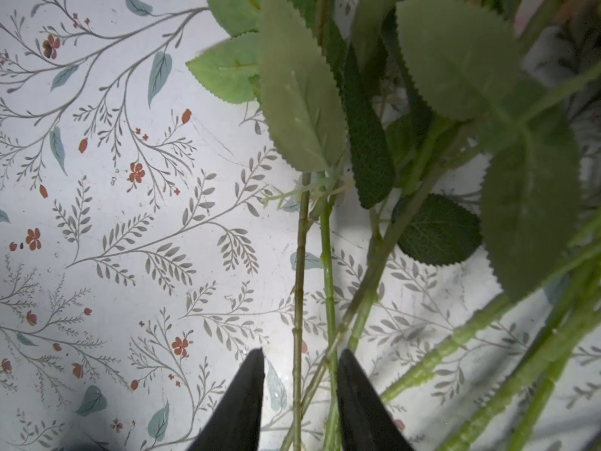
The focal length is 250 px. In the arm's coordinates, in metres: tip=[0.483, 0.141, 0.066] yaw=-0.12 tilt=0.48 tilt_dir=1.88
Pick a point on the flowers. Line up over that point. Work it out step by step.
Flowers: at (301, 97)
Spot straight below the gripper: (323, 312)
Offset right in the image ≈ -0.001 m
Offset up in the image ≈ 0.091 m
Image right, in the arm's axes = (cos(yaw), sin(yaw)) = (cos(-0.12), sin(-0.12)) = (0.993, -0.120)
Image up, in the arm's axes = (-sin(yaw), cos(yaw)) = (0.120, 0.993)
Move = offset right × image right + offset up × image up = -0.001 × (0.993, -0.120) + 0.091 × (0.120, 0.993) = (0.010, 0.090) m
New position = tip + move = (0.483, 0.141) + (0.010, 0.090) = (0.493, 0.231) m
Length of the move = √(0.010² + 0.090²) = 0.091 m
Lined up before the move (within 0.02 m)? 0.091 ≥ 0.02, so no
